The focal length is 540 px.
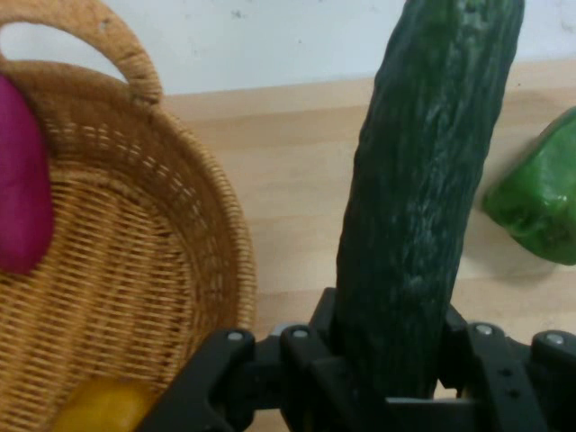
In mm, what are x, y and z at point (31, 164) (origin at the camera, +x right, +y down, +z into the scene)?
(-141, -28, 303)

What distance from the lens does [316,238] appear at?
344 millimetres

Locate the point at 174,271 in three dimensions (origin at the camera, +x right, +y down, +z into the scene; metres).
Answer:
(-0.070, 0.034, 0.335)

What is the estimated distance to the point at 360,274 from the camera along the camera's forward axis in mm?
140

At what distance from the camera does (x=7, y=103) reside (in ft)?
0.947

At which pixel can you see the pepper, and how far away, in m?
(540,198), 0.306 m

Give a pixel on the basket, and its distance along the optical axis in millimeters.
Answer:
[135,296], 333 millimeters

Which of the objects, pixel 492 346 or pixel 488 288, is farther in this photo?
pixel 488 288

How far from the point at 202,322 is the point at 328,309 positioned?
0.179 meters

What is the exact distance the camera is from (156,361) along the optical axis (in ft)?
1.061

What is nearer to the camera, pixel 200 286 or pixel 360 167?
pixel 360 167

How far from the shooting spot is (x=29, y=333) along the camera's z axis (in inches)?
13.06

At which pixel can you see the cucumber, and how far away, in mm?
(423, 198), 131 mm

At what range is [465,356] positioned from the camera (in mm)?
131

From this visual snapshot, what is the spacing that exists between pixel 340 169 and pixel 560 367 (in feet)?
0.770

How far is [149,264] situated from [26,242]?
6.9 cm

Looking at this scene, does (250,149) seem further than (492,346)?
Yes

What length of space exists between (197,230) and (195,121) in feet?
0.259

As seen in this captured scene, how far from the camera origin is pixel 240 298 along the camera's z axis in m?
0.259

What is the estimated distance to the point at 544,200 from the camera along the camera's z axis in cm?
30.6
